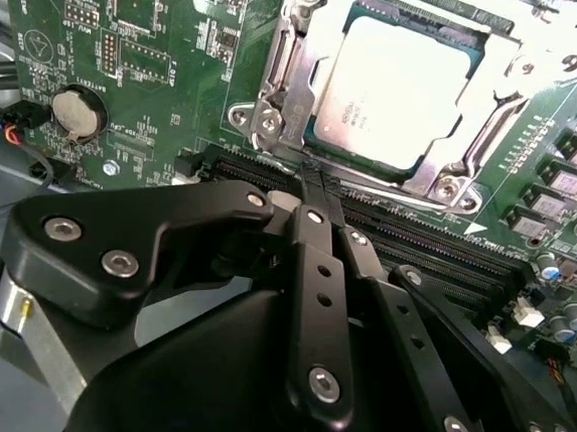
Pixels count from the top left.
Pixel <306, 135> appears at a camera distance of 0.146 meters.
A string stretched from pixel <27, 90> to pixel <144, 391> would measure 0.163 meters.
Taking depth into account, pixel <306, 135> and pixel <28, 7> are 0.115 meters apart.
Pixel <28, 7> has a depth from the camera of 0.146 meters.
Depth-wise, of pixel <144, 391> and pixel <27, 90>, the nearer is pixel <144, 391>.
The camera depth at pixel <549, 279> is 0.163 meters.
